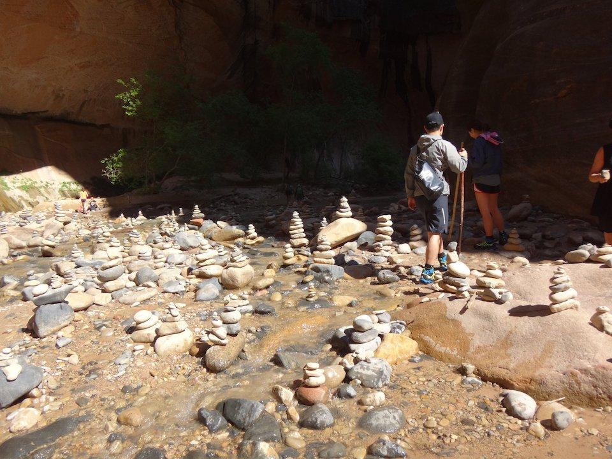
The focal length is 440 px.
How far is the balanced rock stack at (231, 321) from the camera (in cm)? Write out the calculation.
Endpoints: (231, 306), (231, 336)
Actual span: about 26.8 cm
Apparent span = 336 - 306 = 30 px
Depth = focal length * actual span / apparent span = 440 * 26.8 / 30 = 393.1 cm
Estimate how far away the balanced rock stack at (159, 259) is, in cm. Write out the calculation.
Endpoints: (159, 250), (159, 268)
Actual span: about 27.0 cm
Apparent span = 268 - 250 = 18 px
Depth = focal length * actual span / apparent span = 440 * 27.0 / 18 = 660.0 cm
